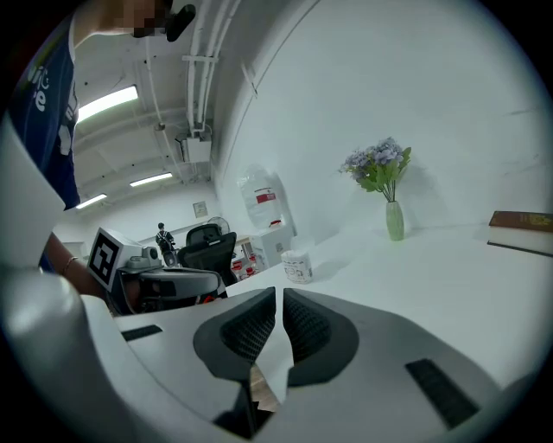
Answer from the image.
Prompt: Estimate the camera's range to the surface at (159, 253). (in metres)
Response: 3.47

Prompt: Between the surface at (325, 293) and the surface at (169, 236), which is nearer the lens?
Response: surface at (325, 293)

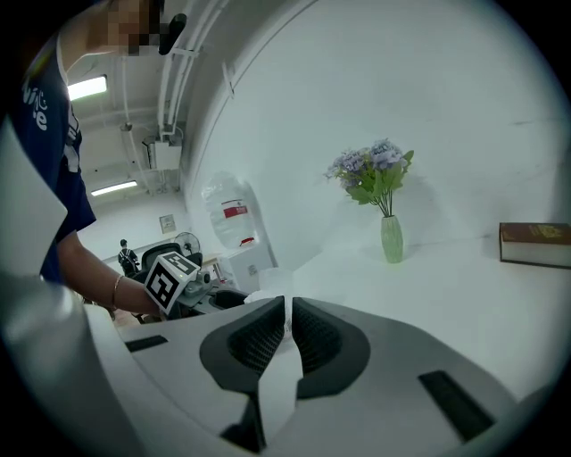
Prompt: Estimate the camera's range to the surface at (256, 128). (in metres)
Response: 0.75

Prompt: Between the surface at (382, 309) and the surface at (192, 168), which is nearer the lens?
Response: surface at (382, 309)

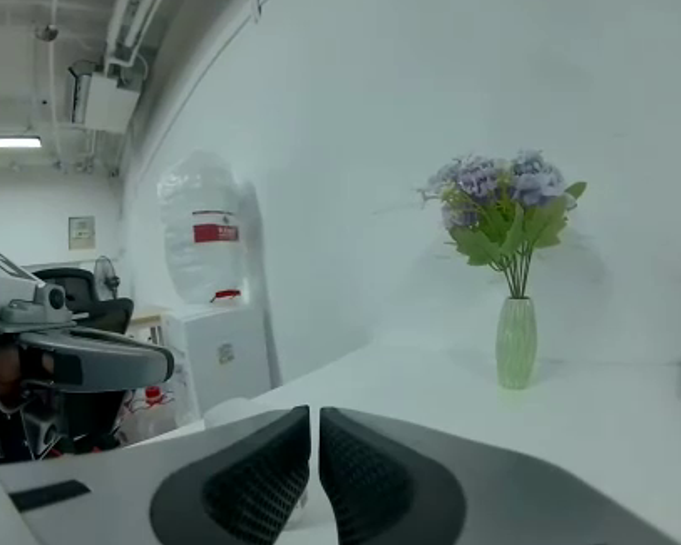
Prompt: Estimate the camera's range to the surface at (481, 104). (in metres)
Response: 0.42

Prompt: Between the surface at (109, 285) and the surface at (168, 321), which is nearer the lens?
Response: surface at (168, 321)

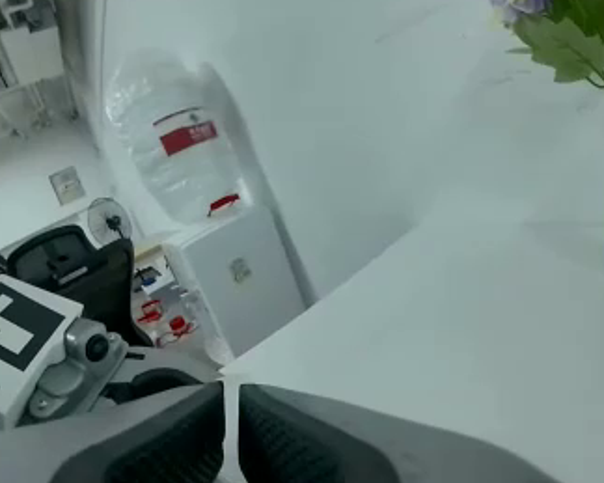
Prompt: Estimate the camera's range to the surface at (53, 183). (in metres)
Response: 3.65

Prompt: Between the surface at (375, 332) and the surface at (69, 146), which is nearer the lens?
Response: surface at (375, 332)

